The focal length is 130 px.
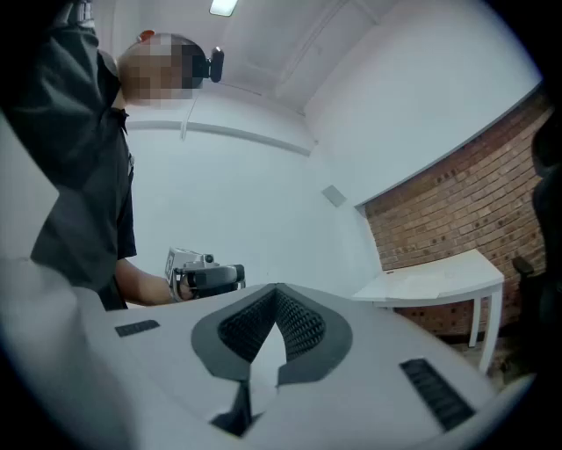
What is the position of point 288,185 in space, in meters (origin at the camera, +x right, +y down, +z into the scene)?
(0.083, -0.288, 1.101)

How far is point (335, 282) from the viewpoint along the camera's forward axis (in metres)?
0.955

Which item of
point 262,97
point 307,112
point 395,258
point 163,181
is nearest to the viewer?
point 163,181

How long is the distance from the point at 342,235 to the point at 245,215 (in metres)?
0.906

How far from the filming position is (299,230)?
3.194ft

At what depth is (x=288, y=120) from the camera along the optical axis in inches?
58.30

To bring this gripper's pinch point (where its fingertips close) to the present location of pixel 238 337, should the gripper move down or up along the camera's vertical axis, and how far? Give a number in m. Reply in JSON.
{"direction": "down", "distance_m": 0.020}

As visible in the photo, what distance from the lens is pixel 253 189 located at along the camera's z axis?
925 mm

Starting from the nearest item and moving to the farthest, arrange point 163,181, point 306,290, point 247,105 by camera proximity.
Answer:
point 306,290, point 163,181, point 247,105

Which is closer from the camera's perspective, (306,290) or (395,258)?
(306,290)

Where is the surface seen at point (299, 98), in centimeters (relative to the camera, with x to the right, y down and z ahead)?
(31.1, -177.4, 153.4)

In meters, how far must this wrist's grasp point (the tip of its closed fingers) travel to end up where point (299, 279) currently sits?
0.810

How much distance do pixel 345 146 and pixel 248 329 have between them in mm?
1586

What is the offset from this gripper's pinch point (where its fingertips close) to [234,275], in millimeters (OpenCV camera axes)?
(-69, 42, 104)

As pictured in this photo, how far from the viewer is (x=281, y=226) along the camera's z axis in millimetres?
916

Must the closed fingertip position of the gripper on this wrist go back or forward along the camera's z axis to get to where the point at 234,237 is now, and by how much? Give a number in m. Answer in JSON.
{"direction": "forward", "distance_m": 0.635}

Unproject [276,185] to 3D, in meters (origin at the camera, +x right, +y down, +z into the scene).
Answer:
(-0.020, -0.280, 1.041)

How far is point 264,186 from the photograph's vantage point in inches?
38.51

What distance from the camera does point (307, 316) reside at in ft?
0.233

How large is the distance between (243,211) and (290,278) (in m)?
0.519

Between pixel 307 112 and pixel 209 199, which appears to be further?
pixel 307 112

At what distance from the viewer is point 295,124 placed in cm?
152.4

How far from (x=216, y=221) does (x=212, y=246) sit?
0.490 ft

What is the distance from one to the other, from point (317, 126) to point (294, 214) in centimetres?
137.3

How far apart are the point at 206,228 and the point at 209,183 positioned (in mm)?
309

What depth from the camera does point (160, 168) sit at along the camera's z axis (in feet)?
2.159
